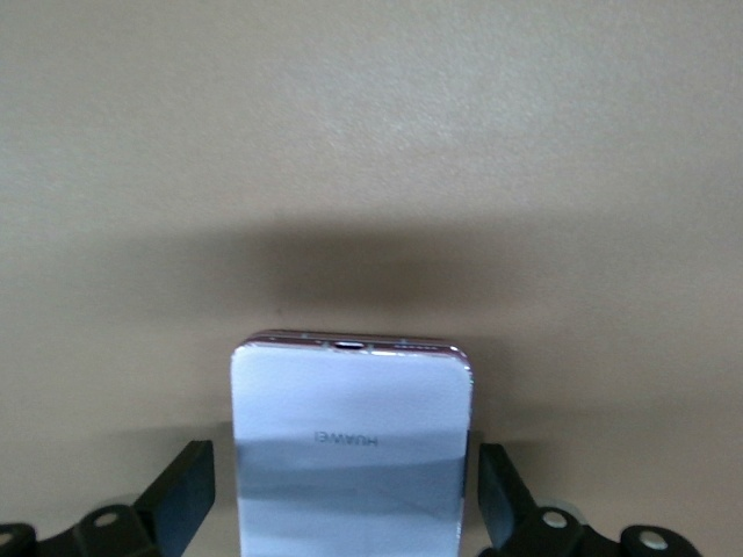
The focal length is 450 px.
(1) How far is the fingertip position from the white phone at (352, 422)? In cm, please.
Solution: approximately 3.4 centimeters
